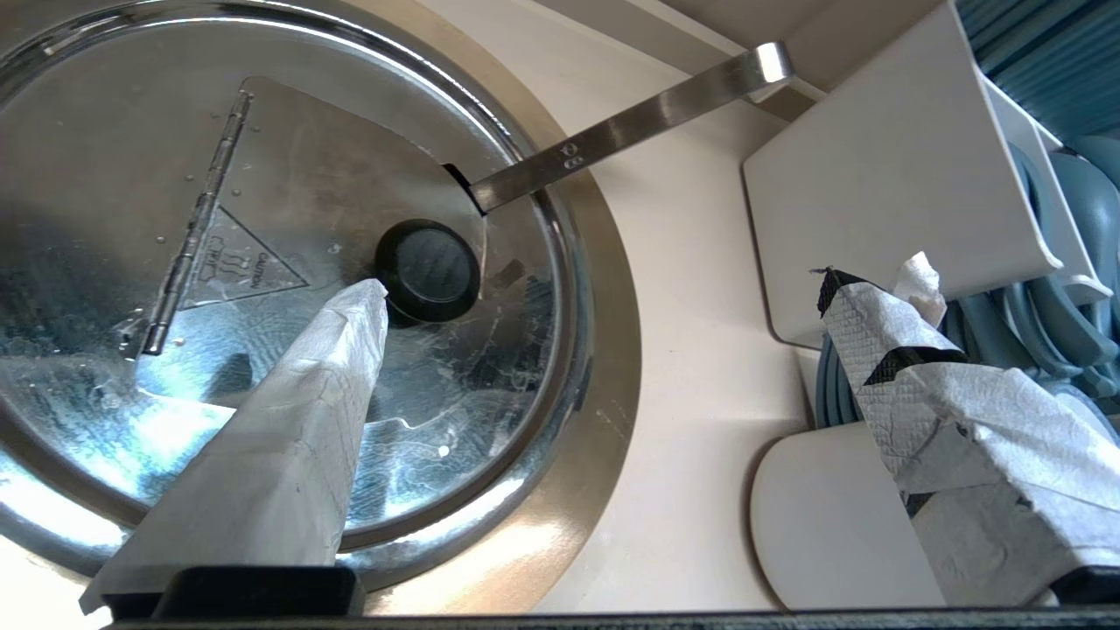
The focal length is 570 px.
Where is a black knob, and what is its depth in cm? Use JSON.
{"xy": [428, 269], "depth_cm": 21.1}
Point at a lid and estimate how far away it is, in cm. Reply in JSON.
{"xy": [290, 165], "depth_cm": 21.0}
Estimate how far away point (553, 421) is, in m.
0.233
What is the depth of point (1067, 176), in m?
0.286
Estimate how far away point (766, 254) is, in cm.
35.4
